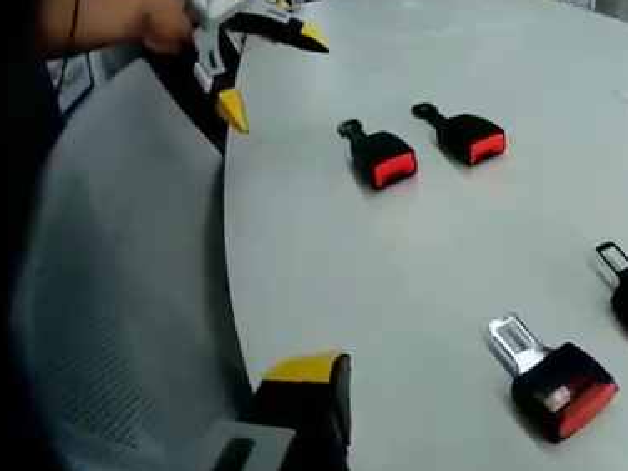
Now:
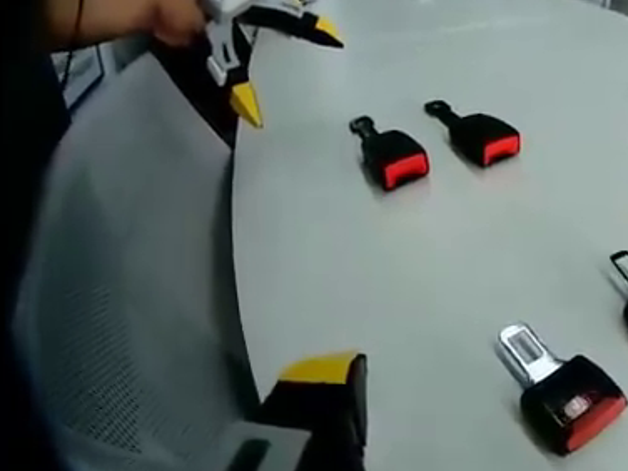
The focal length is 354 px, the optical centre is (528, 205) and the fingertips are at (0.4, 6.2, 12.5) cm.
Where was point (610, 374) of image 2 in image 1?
[599, 361]
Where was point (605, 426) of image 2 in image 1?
[596, 413]
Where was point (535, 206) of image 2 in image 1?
[521, 202]
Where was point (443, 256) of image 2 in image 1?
[431, 252]
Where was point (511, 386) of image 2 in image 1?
[502, 376]
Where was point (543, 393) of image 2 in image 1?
[533, 382]
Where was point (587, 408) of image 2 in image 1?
[576, 394]
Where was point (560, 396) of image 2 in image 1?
[549, 384]
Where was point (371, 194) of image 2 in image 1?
[360, 194]
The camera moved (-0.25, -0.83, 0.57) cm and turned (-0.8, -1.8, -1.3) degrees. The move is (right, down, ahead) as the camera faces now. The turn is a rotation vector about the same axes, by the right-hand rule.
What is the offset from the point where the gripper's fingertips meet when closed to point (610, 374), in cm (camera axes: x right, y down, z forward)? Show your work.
In image 1: (599, 361)
Lens distortion: too large to triangulate
Depth by eye: about 21.3 cm
Right of the camera: about 5.5 cm
Down from the camera: about 11.3 cm
Offset = (right, down, depth) - fingertips = (5.5, 11.3, 21.3) - (0.4, 6.2, 12.5) = (5.1, 5.1, 8.8) cm
Would the fingertips close on that exact spot? no
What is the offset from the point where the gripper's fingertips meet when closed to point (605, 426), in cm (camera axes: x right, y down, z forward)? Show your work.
In image 1: (596, 413)
Lens distortion: too large to triangulate
Depth by eye: about 17.6 cm
Right of the camera: about 4.6 cm
Down from the camera: about 13.0 cm
Offset = (right, down, depth) - fingertips = (4.6, 13.0, 17.6) - (0.4, 6.2, 12.5) = (4.2, 6.8, 5.1) cm
Would the fingertips close on that exact spot? no
